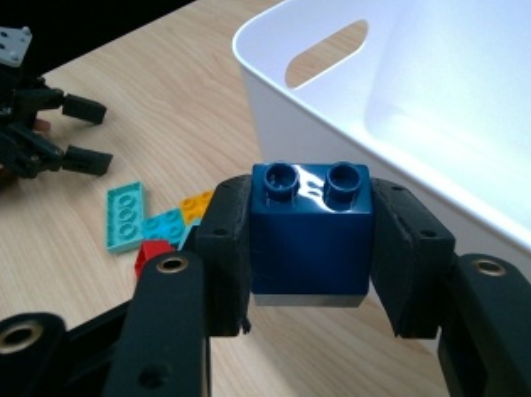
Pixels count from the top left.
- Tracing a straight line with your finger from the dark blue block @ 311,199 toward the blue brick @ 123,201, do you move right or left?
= left
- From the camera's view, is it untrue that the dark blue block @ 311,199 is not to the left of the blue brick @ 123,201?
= no
